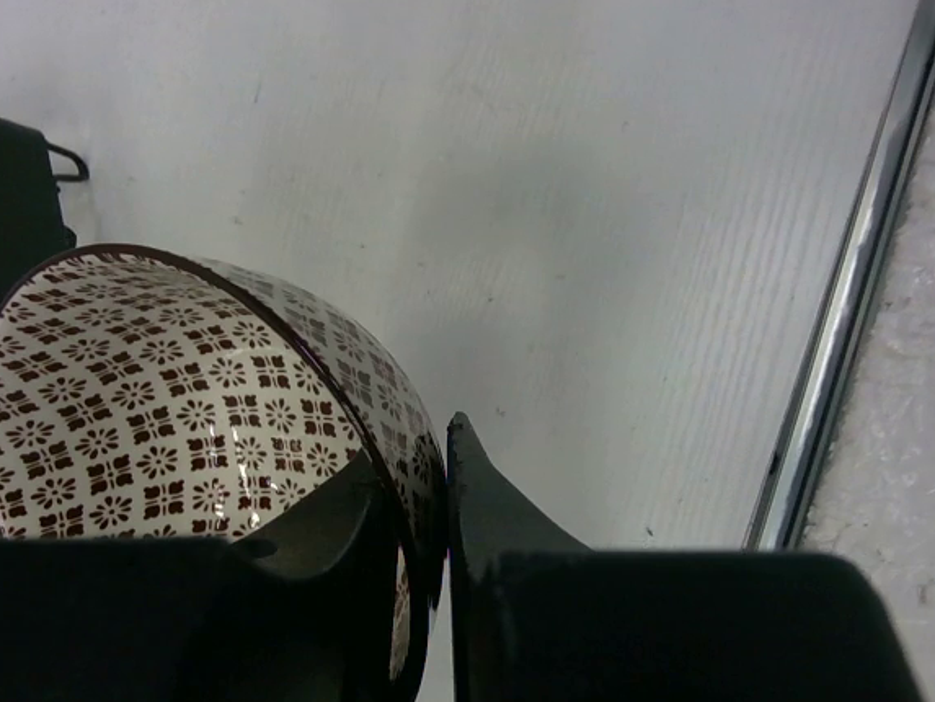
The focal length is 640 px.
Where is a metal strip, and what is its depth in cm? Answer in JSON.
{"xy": [803, 439], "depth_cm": 26.1}
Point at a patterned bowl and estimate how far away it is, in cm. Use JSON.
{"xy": [165, 394], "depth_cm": 16.5}
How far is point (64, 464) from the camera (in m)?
0.157
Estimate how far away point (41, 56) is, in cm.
33.6
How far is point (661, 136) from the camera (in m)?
0.271
